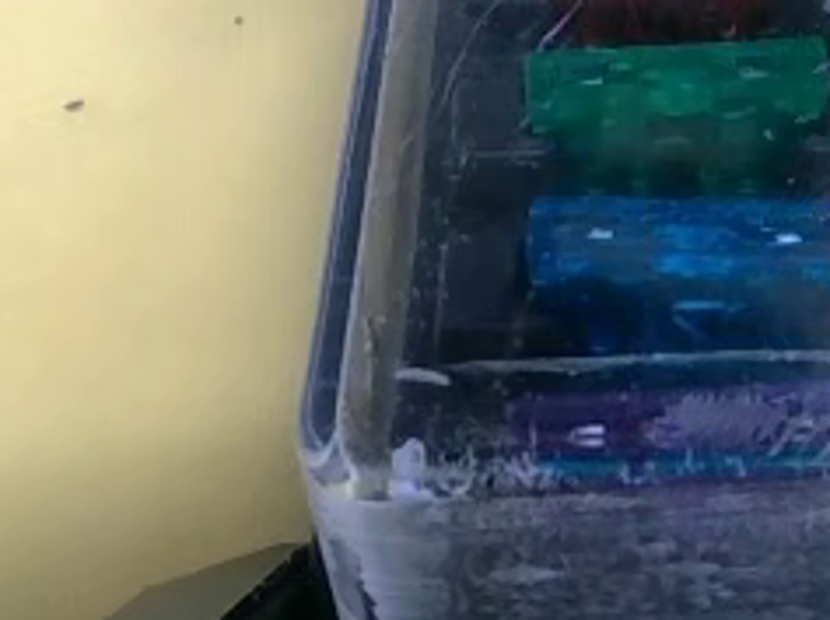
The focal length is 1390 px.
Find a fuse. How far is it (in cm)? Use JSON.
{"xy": [628, 110], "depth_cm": 8.5}
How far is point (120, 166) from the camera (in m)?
0.138
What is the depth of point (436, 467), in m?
0.064
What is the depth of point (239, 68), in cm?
14.4
